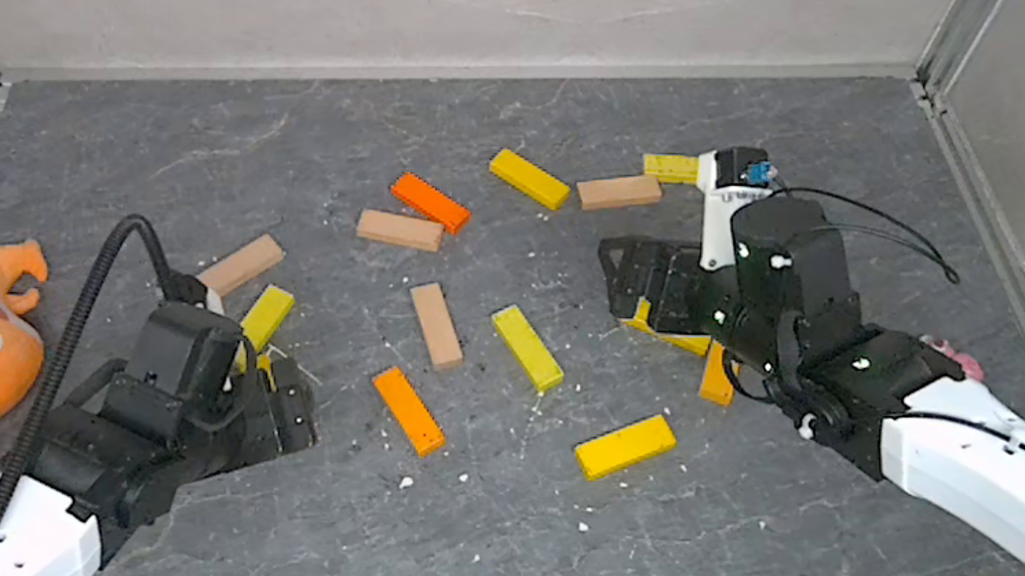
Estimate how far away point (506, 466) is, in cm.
91.8
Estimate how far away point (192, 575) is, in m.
0.858
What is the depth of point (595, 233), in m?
1.086
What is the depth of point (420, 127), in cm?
118.5
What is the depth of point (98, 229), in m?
1.092
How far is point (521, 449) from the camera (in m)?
0.930
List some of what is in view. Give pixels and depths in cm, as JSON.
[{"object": "orange block", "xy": [416, 420], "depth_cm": 93.7}]
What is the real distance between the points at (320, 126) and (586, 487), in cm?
51.0
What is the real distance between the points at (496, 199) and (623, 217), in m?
0.140
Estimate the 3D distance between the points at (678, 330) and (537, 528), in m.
0.249
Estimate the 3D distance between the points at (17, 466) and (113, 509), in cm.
5.9
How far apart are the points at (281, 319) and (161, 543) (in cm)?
23.8
